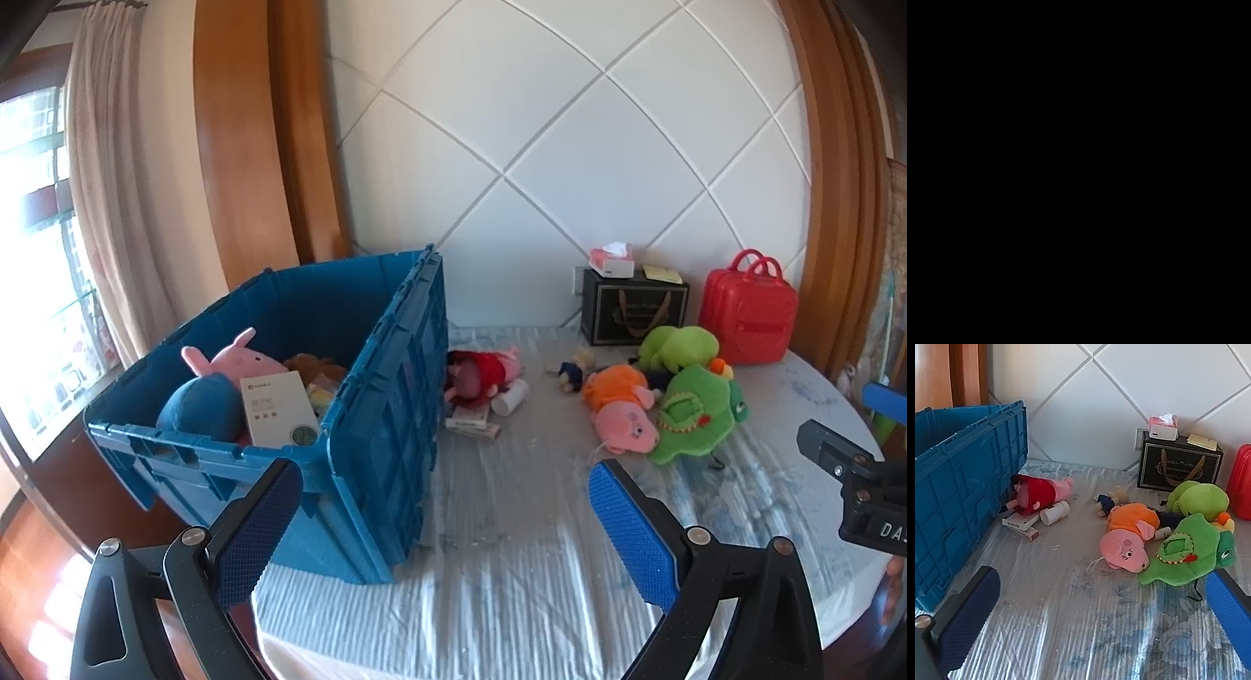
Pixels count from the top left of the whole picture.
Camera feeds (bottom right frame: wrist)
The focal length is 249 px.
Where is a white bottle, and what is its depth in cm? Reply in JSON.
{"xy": [1055, 513], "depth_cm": 67.4}
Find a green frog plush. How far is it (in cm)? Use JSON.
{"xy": [1198, 499], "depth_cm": 63.8}
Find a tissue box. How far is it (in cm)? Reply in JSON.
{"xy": [1164, 428], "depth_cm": 79.1}
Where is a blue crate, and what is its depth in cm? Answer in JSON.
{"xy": [940, 507], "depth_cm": 37.4}
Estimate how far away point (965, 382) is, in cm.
79.6
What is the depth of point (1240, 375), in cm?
72.7
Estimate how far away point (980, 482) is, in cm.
50.5
